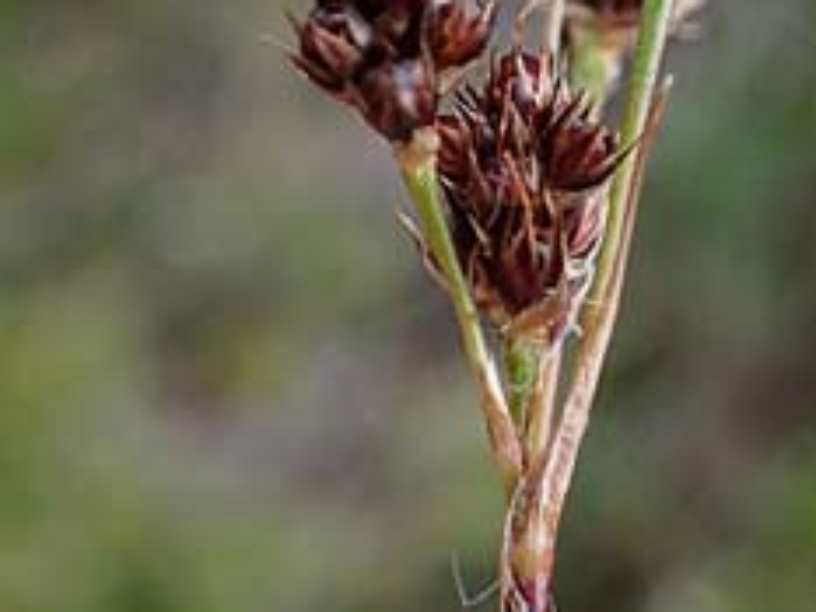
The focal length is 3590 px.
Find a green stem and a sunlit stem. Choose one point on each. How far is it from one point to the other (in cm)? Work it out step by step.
Green stem: pixel (614, 229), depth ≈ 11.5 cm
Sunlit stem: pixel (460, 306), depth ≈ 11.3 cm
Offset in the image plane ≈ 0.5 cm
Depth offset = 11.5 - 11.3 = 0.2 cm
Straight-line distance = √(offset in the image plane² + depth offset²) = √(0.5² + 0.2²) = 0.5 cm
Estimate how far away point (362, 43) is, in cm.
11.6
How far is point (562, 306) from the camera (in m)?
0.114
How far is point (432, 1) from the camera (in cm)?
11.6
